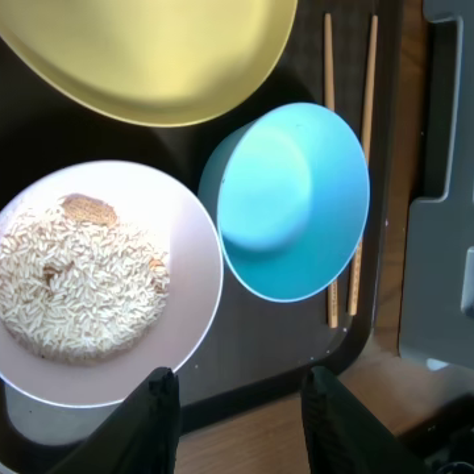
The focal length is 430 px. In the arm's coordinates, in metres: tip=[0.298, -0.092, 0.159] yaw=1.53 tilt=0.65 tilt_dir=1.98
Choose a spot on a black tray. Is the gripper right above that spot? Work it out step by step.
Black tray: at (17, 132)
Spot straight below the gripper: (65, 255)
Offset right in the image ≈ -0.016 m
Offset up in the image ≈ 0.062 m
Image right, in the arm's axes = (cos(yaw), sin(yaw)) = (cos(1.53), sin(1.53)) = (0.041, 0.999)
Image up, in the arm's axes = (-sin(yaw), cos(yaw)) = (-0.999, 0.041)
Move = offset right * image right + offset up * image up = -0.016 * (0.041, 0.999) + 0.062 * (-0.999, 0.041) = (-0.063, -0.013) m
Goal = tip + move = (0.298, -0.092) + (-0.063, -0.013) = (0.235, -0.105) m
Length of the move = sqrt((-0.063)^2 + (-0.013)^2) = 0.064 m
Lined up (within 0.02 m)? 0.064 >= 0.02, so no
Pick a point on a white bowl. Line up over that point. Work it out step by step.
White bowl: at (152, 202)
Spot straight below the gripper: (65, 255)
Offset right in the image ≈ 0.047 m
Offset up in the image ≈ 0.026 m
Image right, in the arm's axes = (cos(yaw), sin(yaw)) = (cos(1.53), sin(1.53)) = (0.041, 0.999)
Image up, in the arm's axes = (-sin(yaw), cos(yaw)) = (-0.999, 0.041)
Move = offset right * image right + offset up * image up = 0.047 * (0.041, 0.999) + 0.026 * (-0.999, 0.041) = (-0.024, 0.048) m
Goal = tip + move = (0.298, -0.092) + (-0.024, 0.048) = (0.274, -0.044) m
Length of the move = sqrt((-0.024)^2 + 0.048^2) = 0.054 m
Already lined up (within 0.02 m)? 0.054 >= 0.02, so no
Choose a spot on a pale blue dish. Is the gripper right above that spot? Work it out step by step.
Pale blue dish: at (283, 190)
Spot straight below the gripper: (65, 255)
Offset right in the image ≈ 0.152 m
Offset up in the image ≈ 0.027 m
Image right, in the arm's axes = (cos(yaw), sin(yaw)) = (cos(1.53), sin(1.53)) = (0.041, 0.999)
Image up, in the arm's axes = (-sin(yaw), cos(yaw)) = (-0.999, 0.041)
Move = offset right * image right + offset up * image up = 0.152 * (0.041, 0.999) + 0.027 * (-0.999, 0.041) = (-0.021, 0.153) m
Goal = tip + move = (0.298, -0.092) + (-0.021, 0.153) = (0.277, 0.061) m
Length of the move = sqrt((-0.021)^2 + 0.153^2) = 0.154 m
Lined up (within 0.02 m)? 0.154 >= 0.02, so no
